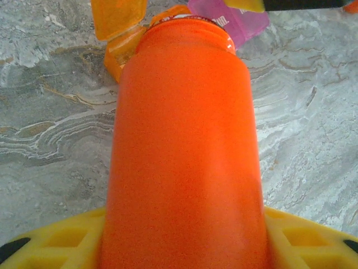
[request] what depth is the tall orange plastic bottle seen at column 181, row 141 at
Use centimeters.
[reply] I'd estimate 5.9 cm.
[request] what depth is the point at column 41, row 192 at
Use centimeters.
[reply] I'd estimate 10.9 cm.
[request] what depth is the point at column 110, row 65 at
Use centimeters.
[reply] I'd estimate 11.7 cm.
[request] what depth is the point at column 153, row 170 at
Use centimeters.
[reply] I'd estimate 5.7 cm.
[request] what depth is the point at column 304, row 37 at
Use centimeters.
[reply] I'd estimate 20.6 cm.
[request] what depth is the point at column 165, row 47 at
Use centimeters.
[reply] I'd estimate 6.8 cm.
